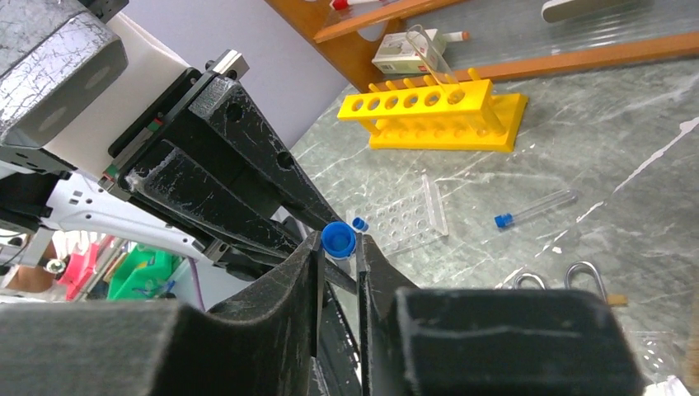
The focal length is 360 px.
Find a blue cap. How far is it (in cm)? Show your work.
Location: (338, 239)
Endpoints: (338, 222), (338, 258)
Span in pixels = 258 - 222 = 36 px
True span ≈ 1.3 cm
Distance = focal length × true span / span in pixels = 360 × 1.3 / 36 = 13.0 cm
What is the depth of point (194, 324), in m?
0.035
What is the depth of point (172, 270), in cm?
73.1
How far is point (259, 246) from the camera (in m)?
0.169
